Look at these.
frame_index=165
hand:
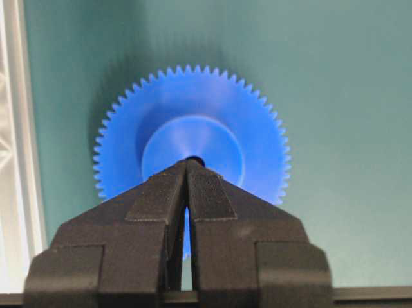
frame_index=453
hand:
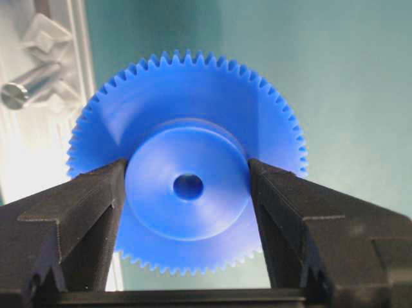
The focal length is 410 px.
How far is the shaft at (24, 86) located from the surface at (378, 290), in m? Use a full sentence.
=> The shaft at (24, 86) and the surface at (378, 290) are 0.160 metres apart.
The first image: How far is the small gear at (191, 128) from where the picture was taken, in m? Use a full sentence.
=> The z-distance from the camera to the small gear at (191, 128) is 0.201 metres.
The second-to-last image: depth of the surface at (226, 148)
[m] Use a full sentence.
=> The range from the camera to the surface at (226, 148) is 0.203 metres.
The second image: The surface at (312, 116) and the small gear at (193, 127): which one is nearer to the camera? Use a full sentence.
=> Comparing the surface at (312, 116) with the small gear at (193, 127), the nearer to the camera is the small gear at (193, 127).
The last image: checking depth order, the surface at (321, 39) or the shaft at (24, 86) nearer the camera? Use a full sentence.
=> From the camera's viewpoint, the closer of the surface at (321, 39) and the shaft at (24, 86) is the shaft at (24, 86).
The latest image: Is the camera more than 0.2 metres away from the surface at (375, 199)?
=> Yes
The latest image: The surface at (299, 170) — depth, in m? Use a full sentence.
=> Relative to the camera, the surface at (299, 170) sits at a depth of 0.170 metres.
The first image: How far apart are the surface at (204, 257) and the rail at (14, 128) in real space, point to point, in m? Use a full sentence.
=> The distance separating the surface at (204, 257) and the rail at (14, 128) is roughly 0.146 metres.
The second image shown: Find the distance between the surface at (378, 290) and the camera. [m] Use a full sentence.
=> The surface at (378, 290) sits 0.074 metres from the camera.
